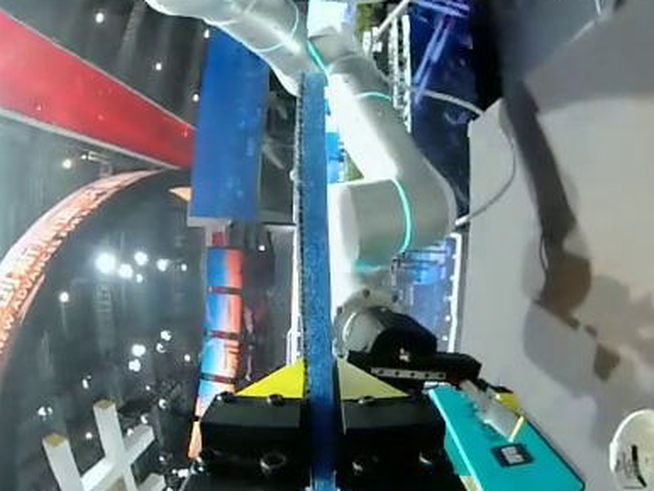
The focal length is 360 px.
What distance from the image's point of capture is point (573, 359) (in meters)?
0.393

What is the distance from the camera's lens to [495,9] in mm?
2048

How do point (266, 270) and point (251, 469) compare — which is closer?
point (251, 469)

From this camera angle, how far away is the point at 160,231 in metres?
6.051

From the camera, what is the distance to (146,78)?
5012 mm

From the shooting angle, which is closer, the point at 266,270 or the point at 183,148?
the point at 183,148

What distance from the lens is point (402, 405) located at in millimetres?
84

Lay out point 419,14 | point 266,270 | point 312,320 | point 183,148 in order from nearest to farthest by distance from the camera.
point 312,320
point 419,14
point 183,148
point 266,270

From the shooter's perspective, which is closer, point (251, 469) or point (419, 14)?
point (251, 469)

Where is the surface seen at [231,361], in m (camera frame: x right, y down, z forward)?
(-1.877, 2.276, 6.610)

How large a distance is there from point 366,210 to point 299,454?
344mm

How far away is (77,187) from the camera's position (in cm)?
435.8

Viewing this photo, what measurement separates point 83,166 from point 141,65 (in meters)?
1.924

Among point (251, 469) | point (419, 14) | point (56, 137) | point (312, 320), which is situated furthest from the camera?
point (56, 137)

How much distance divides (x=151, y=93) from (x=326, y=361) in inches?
253.97

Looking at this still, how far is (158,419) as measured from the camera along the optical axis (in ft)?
18.958

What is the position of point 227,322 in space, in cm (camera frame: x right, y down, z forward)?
(-189.8, 148.1, 659.7)

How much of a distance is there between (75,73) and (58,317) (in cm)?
325.1

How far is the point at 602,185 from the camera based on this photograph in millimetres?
351

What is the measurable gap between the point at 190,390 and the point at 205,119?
20.406 ft

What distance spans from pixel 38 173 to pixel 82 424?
3647 millimetres

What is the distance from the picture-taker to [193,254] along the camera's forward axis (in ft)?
21.985

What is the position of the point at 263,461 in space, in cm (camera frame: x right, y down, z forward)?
(-1.5, 4.9, 7.0)
